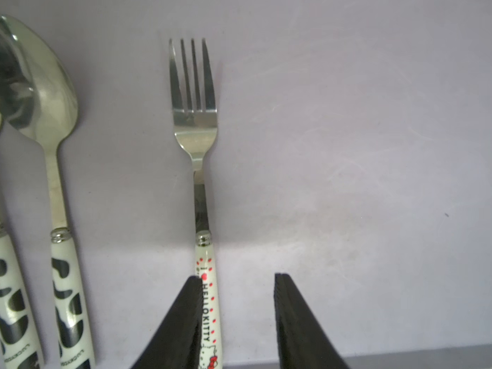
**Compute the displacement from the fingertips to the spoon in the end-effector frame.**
Move 94 mm to the left, 64 mm up and 45 mm forward.

